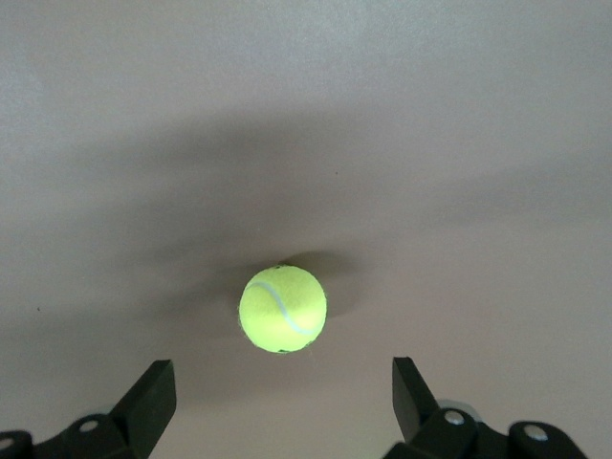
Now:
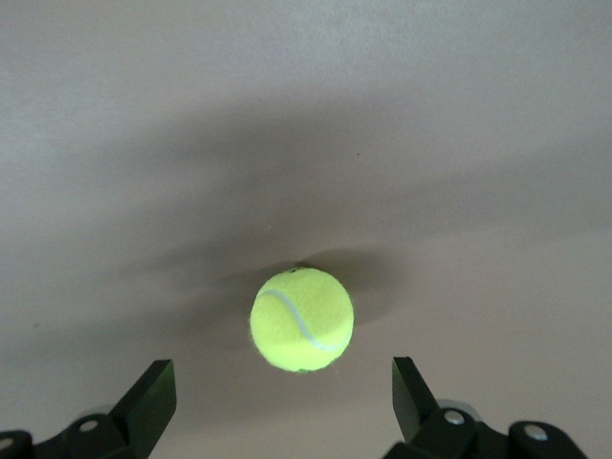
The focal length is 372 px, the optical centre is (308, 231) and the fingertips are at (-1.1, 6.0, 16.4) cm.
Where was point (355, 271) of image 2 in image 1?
[329, 269]
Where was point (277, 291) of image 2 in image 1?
[264, 283]
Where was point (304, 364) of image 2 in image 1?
[284, 346]
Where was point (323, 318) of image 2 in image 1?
[302, 307]
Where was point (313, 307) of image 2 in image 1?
[294, 297]
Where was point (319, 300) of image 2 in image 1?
[299, 292]
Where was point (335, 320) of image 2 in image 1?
[311, 309]
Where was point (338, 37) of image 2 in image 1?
[331, 53]
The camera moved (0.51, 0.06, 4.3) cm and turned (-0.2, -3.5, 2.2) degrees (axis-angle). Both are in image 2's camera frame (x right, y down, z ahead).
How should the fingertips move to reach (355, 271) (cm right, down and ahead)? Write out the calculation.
Same point in image 1: (329, 269)
Lens distortion: small
Without the rotation = (329, 269) rotated by (0.2, 3.5, -2.2) degrees = (353, 267)
Shift in y = 267 - 271 = -4 px, too small to triangulate
Depth: about 26.8 cm
Right of the camera = (x - centre x) * depth / focal length = (355 - 308) * 26.8 / 372 = 3.4 cm
Down from the camera = (y - centre y) * depth / focal length = (271 - 231) * 26.8 / 372 = 2.9 cm
From the fingertips = (right, down, depth) - fingertips = (3.4, 2.9, 26.8) - (-1.1, 6.0, 16.4) = (4.5, -3.1, 10.4) cm
If I closed now, would that point be between the fingertips? no
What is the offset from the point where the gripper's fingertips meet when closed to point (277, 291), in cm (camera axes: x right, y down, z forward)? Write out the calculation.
Same point in image 1: (264, 283)
Lens distortion: small
Without the rotation = (264, 283) rotated by (0.2, 3.5, -2.2) degrees = (289, 283)
Shift in x = 289 - 277 = 12 px
Pixels from centre = 289 - 308 = -19 px
Depth = (focal length * move right - pixels from centre * move ahead) / shift = (372 * 0.51 - (-19) * 4.3) / 12 = (189.72 - (-81.7)) / 12 = 271.42 / 12 = 22.6 cm
Right of the camera = (x - centre x) * depth / focal length = (277 - 308) * 22.6 / 372 = -1.9 cm
Down from the camera = (y - centre y) * depth / focal length = (291 - 231) * 22.6 / 372 = 3.6 cm
From the fingertips = (right, down, depth) - fingertips = (-1.9, 3.6, 22.6) - (-1.1, 6.0, 16.4) = (-0.8, -2.4, 6.2) cm
If I closed now, would that point be between the fingertips? no
